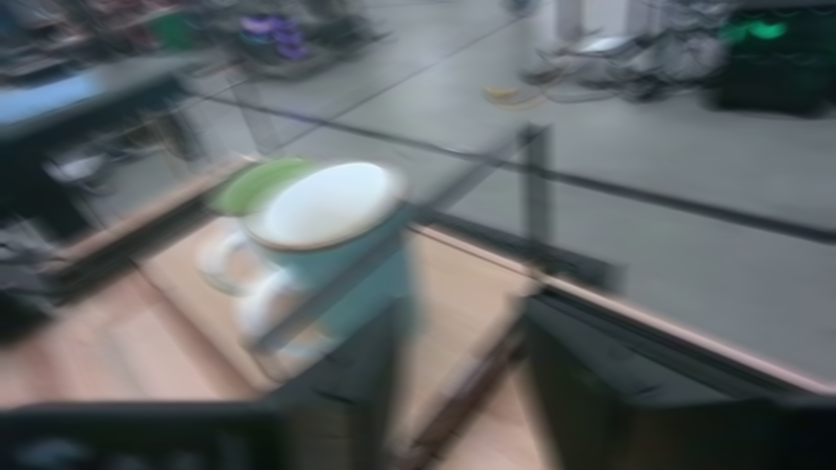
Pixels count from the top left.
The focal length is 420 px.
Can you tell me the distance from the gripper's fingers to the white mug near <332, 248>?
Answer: 14.1 cm from the fingertips.
